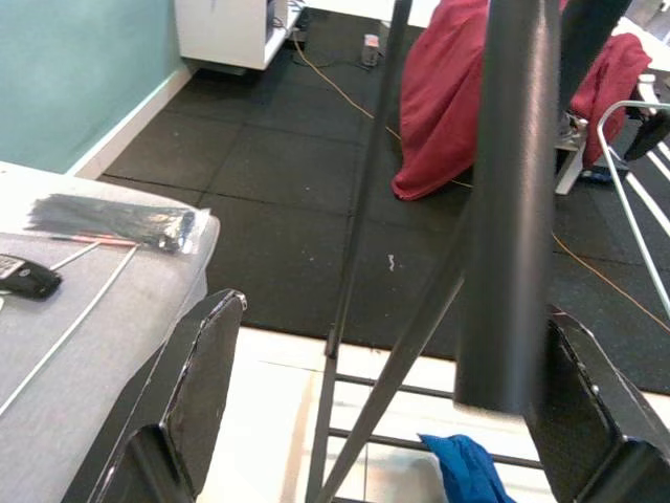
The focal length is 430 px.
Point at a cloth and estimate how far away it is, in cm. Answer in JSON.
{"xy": [471, 477], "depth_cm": 67.9}
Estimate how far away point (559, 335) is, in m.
0.08
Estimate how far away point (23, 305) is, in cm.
52.4
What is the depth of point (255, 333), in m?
0.93
